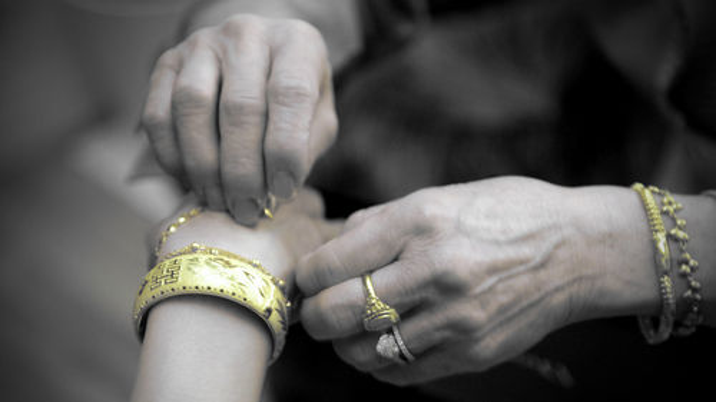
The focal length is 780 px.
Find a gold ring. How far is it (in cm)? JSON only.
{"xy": [377, 309], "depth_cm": 30.1}
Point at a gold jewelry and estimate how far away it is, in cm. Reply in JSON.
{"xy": [660, 271], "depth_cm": 32.0}
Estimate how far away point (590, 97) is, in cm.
42.4
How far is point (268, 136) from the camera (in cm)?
30.8
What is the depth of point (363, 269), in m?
0.309
